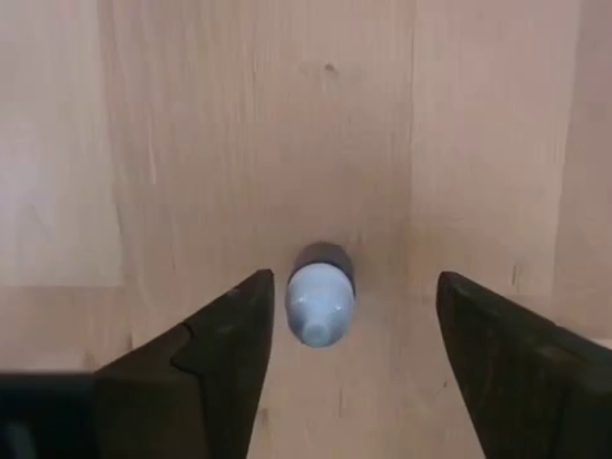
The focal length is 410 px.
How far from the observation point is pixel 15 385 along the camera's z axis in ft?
0.120

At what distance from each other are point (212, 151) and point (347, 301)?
60 millimetres

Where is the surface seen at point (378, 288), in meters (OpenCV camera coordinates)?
(0.022, 0.018, 0.124)

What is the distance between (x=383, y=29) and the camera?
0.370 ft

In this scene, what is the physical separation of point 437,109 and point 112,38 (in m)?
0.094

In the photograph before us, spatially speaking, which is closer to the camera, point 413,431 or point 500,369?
point 500,369

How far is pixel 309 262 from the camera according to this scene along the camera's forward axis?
0.112 metres

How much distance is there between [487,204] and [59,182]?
128 millimetres

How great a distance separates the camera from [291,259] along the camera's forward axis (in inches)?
4.92

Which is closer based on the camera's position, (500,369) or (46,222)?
(500,369)

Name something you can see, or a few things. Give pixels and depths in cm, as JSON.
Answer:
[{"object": "small pale-capped bottle", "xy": [320, 296], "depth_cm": 9.3}]

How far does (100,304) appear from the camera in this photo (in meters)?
0.132

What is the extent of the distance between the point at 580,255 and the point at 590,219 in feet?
0.035

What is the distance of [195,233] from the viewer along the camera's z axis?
0.126 meters

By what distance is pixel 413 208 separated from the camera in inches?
4.72

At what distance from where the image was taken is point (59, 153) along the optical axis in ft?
0.411

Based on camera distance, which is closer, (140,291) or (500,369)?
(500,369)

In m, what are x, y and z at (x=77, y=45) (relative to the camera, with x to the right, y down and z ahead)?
(-0.065, -0.053, 0.120)
